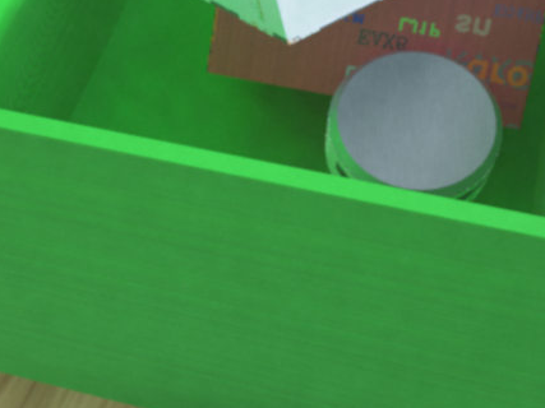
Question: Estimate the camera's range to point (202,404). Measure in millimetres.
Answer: 489

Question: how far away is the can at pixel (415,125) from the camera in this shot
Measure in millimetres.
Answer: 490

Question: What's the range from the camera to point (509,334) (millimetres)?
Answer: 362

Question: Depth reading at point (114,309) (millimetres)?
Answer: 429

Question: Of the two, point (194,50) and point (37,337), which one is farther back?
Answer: point (194,50)

